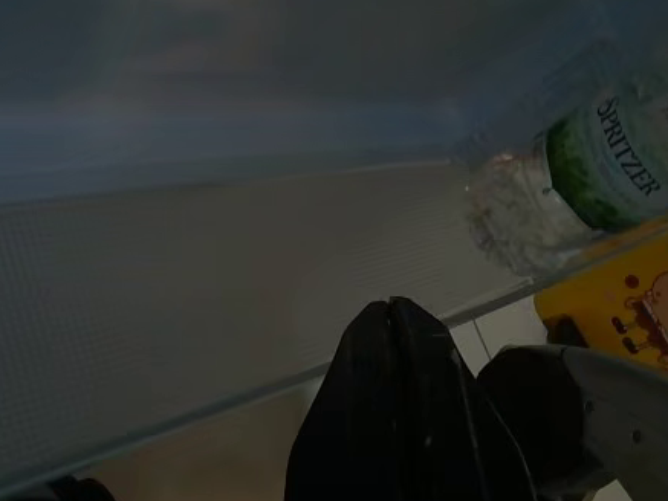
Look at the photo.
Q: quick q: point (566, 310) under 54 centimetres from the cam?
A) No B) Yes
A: A
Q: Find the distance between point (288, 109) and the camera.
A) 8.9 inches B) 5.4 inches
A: A
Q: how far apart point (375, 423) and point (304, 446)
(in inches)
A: 0.4 inches
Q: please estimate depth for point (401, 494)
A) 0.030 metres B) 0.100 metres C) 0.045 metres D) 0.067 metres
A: D
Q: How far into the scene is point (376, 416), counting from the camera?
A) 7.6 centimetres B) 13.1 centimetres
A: A
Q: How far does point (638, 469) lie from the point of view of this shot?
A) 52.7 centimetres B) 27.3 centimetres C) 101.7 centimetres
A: B
